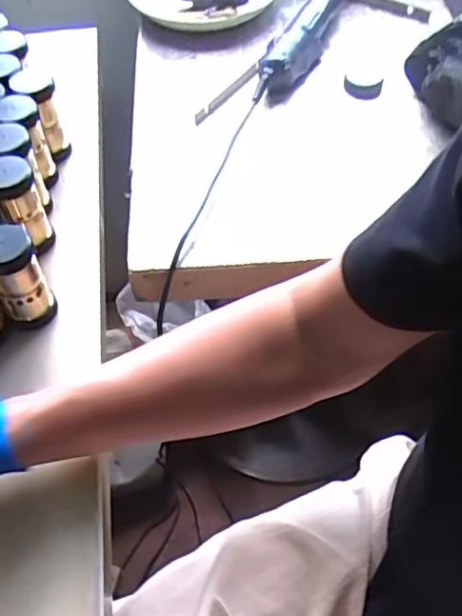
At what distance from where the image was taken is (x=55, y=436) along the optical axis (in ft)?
1.245

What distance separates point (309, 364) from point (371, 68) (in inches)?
19.32

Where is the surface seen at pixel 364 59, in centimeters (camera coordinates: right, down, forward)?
(16.1, -29.6, 77.3)

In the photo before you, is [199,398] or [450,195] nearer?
[450,195]

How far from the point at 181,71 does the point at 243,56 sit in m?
0.086

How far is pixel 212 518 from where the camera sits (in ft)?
3.771

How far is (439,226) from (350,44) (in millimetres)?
539

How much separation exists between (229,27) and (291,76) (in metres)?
0.137

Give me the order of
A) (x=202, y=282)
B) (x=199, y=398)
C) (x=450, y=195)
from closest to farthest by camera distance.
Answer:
1. (x=450, y=195)
2. (x=199, y=398)
3. (x=202, y=282)

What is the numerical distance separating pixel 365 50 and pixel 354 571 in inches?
24.70

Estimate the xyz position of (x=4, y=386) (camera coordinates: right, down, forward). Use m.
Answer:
(-0.191, 0.068, 0.480)

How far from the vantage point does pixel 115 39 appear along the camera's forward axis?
0.818 m

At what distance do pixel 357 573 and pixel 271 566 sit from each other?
6.6 cm

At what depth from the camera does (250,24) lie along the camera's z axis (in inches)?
30.95

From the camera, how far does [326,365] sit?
420mm

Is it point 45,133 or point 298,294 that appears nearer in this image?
point 298,294

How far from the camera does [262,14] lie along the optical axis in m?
0.789

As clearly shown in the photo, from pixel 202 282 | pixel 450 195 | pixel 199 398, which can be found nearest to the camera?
pixel 450 195

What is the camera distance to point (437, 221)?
324mm

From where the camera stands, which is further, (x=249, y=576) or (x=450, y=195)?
(x=249, y=576)

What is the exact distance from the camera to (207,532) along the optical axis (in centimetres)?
113.9

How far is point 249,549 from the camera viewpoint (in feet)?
1.469

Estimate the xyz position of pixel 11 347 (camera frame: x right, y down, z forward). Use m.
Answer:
(-0.192, 0.036, 0.503)
